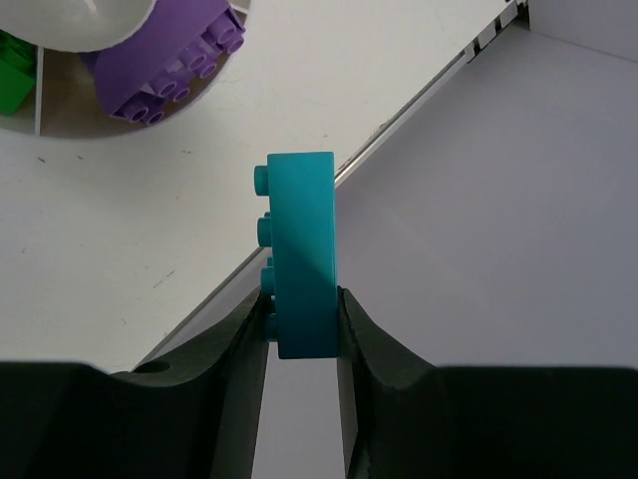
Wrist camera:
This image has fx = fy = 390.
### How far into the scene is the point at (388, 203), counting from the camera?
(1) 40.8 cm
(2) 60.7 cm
(1) 40.8 cm

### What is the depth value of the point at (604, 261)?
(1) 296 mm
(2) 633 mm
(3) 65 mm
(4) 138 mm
(1) 296 mm

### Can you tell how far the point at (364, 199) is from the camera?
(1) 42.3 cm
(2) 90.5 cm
(1) 42.3 cm

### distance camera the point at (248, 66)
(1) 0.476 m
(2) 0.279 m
(2) 0.279 m

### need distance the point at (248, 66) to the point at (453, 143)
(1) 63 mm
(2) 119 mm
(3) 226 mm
(3) 226 mm

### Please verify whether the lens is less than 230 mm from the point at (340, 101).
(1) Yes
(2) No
(2) No

